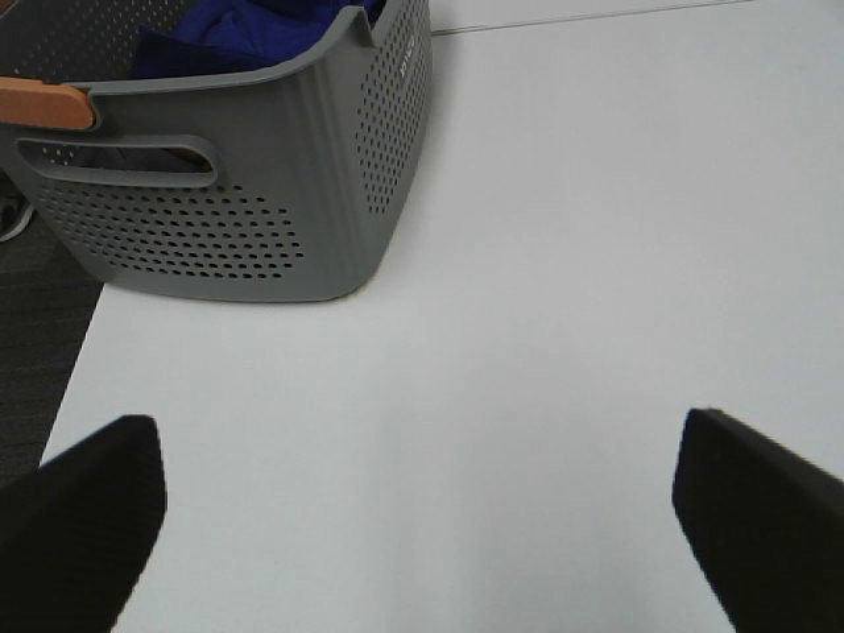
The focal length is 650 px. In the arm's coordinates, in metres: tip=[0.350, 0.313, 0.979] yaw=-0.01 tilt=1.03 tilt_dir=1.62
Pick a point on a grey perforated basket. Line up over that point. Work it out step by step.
Grey perforated basket: pixel (265, 198)
Where the gripper would land: below the image
Offset right in the image ~ -0.102 m
Offset up in the image ~ 0.228 m
Image right, in the arm's axes = (cos(yaw), sin(yaw)) = (cos(-0.01), sin(-0.01)) = (1.000, -0.010)
Image up, in the arm's axes = (-sin(yaw), cos(yaw)) = (0.010, 1.000)
Move = offset right * image right + offset up * image up = -0.102 * (1.000, -0.010) + 0.228 * (0.010, 1.000) = (-0.100, 0.229) m
Target = tip + move = (0.350, 0.313) + (-0.100, 0.229) = (0.250, 0.542) m
Distance to move = sqrt((-0.100)**2 + 0.229**2) = 0.250 m
Lined up already (within 0.02 m)? 0.250 >= 0.02, so no
